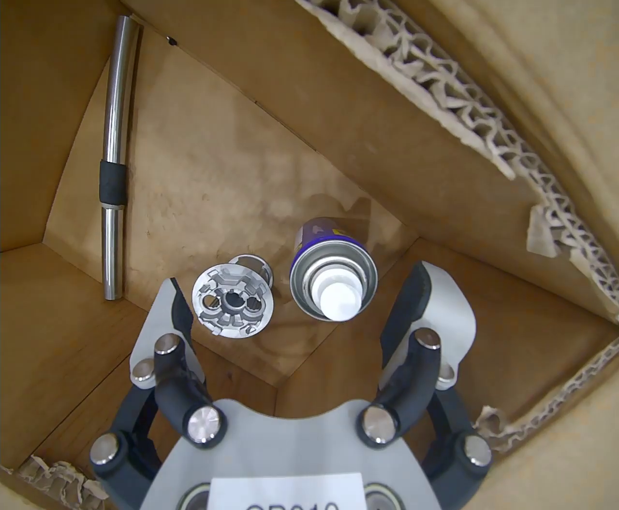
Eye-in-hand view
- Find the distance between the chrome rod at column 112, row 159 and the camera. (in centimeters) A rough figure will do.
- 18 centimeters, roughly.
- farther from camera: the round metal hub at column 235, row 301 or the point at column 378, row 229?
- The more distant is the point at column 378, row 229.
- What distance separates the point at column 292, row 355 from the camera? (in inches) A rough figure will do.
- Depth: 10 inches.
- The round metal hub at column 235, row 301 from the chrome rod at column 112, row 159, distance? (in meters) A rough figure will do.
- I get 0.15 meters.
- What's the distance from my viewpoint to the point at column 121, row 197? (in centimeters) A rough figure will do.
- It's roughly 19 centimeters from the lens.
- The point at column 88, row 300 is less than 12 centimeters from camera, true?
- No
